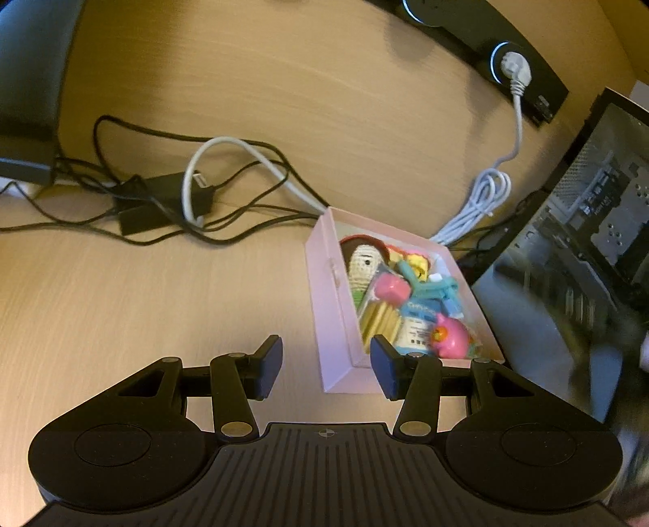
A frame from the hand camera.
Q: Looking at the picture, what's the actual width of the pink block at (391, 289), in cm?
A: I'd estimate 3.7 centimetres.
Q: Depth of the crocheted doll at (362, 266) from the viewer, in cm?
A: It's 30.3 centimetres away.
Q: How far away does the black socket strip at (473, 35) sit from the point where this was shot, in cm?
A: Maybe 23.8 centimetres.
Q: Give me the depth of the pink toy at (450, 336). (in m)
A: 0.255 metres or so.
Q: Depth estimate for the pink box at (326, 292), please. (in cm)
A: Close to 28.6 centimetres.
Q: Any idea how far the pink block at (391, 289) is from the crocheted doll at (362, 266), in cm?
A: I'd say 4.1 centimetres.
